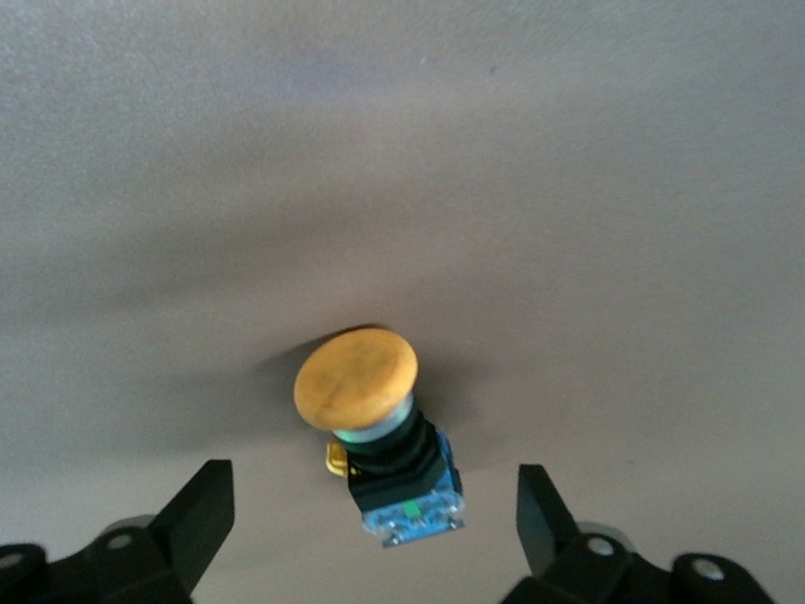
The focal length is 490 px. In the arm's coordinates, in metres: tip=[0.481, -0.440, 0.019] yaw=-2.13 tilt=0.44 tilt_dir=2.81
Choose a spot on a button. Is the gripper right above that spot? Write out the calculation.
Button: at (377, 439)
Where the gripper would land: (375, 491)
Error right in the image ≈ 0.002 m
Error up in the image ≈ 0.025 m
Image right, in the arm's axes = (cos(yaw), sin(yaw)) = (cos(-2.13), sin(-2.13)) = (-0.531, -0.848)
Image up, in the arm's axes = (-sin(yaw), cos(yaw)) = (0.848, -0.531)
Move = error right × image right + error up × image up = 0.002 × (-0.531, -0.848) + 0.025 × (0.848, -0.531) = (0.020, -0.015) m
Target = tip + move = (0.481, -0.440) + (0.020, -0.015) = (0.501, -0.455) m
Distance to move = √(0.020² + (-0.015)²) = 0.025 m
Lined up (within 0.02 m)? 0.025 ≥ 0.02, so no
